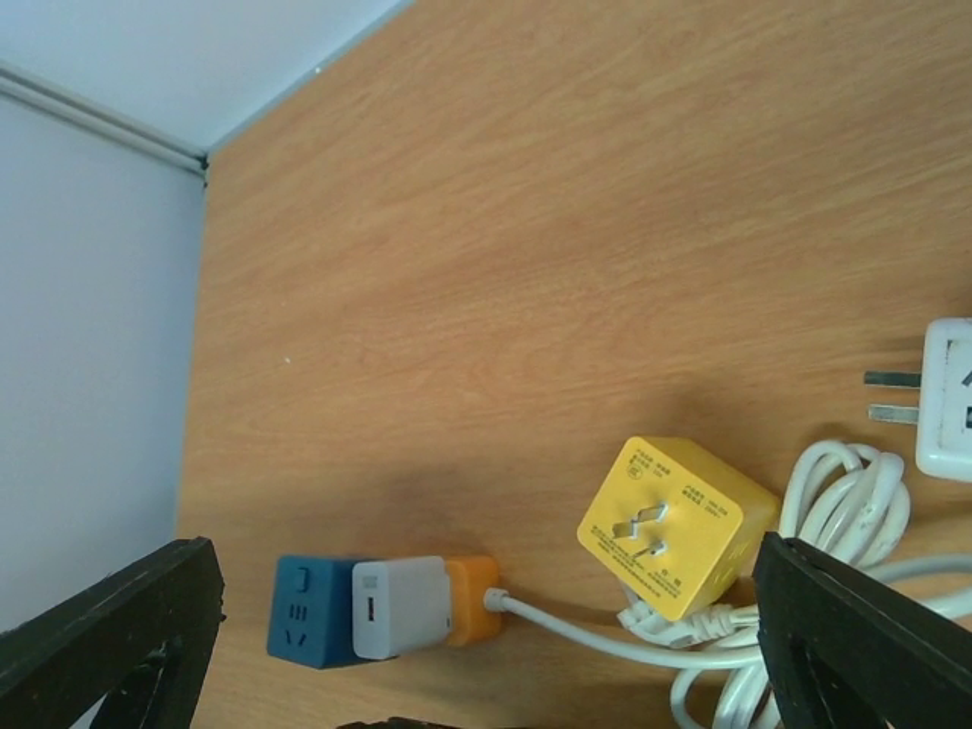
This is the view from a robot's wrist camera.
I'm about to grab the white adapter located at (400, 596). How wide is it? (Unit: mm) The white adapter located at (400, 596): about 58 mm.
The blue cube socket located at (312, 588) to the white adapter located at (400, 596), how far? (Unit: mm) Roughly 57 mm in a straight line.
